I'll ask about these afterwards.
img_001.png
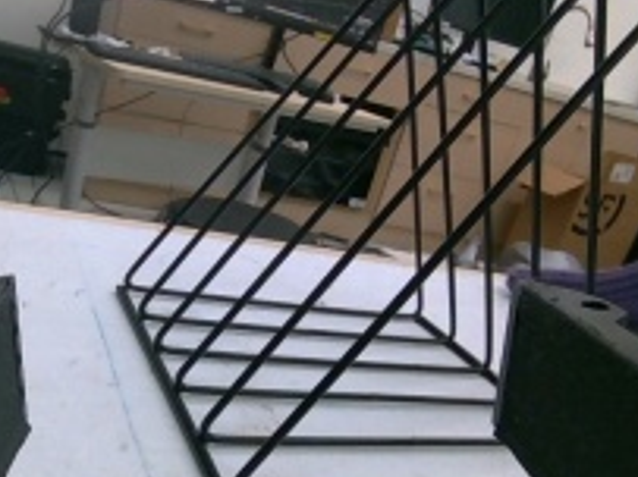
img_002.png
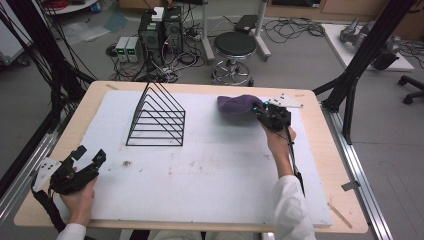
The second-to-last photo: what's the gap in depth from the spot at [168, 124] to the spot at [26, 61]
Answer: around 0.51 m
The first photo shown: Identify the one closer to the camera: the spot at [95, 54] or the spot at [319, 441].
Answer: the spot at [319, 441]
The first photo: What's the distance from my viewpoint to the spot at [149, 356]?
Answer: around 0.29 m
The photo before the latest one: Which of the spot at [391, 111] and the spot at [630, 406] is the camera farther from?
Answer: the spot at [391, 111]
